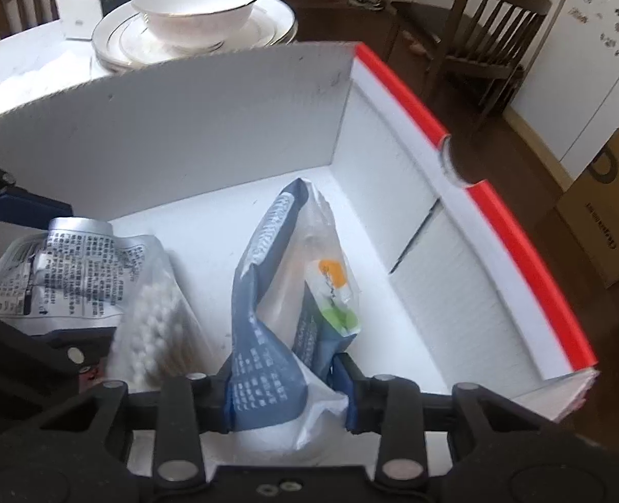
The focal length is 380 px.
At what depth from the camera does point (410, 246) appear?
213 millimetres

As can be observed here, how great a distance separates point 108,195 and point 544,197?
1720mm

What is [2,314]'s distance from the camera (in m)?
0.131

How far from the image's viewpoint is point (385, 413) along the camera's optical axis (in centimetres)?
7.7

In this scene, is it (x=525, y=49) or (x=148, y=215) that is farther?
(x=525, y=49)

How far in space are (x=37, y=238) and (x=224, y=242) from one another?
0.117 meters

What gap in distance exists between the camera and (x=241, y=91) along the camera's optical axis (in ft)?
0.655

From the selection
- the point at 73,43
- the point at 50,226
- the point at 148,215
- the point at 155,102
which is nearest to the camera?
the point at 50,226

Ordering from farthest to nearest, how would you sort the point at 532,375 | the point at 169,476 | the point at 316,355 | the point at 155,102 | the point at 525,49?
the point at 525,49 → the point at 155,102 → the point at 532,375 → the point at 316,355 → the point at 169,476

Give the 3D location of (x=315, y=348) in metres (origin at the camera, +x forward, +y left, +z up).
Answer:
(0.113, -0.002, -0.029)

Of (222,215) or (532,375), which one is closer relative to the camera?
(532,375)

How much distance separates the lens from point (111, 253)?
17.1 cm

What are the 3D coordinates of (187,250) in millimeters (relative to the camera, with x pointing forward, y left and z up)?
(233, 77, 1)

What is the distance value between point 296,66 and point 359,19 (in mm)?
2376

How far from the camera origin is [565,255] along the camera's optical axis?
130.4cm

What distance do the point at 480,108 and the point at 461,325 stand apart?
71.40 inches

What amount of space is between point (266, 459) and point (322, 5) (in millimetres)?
2642

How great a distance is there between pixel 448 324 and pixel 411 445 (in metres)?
0.142

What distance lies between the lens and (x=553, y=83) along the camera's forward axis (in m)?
1.377

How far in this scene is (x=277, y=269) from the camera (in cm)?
11.1

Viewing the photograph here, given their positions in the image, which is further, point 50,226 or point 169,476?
point 50,226

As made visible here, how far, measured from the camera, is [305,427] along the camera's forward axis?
0.090 m

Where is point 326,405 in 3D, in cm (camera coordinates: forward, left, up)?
(9.1, -0.4, -3.9)
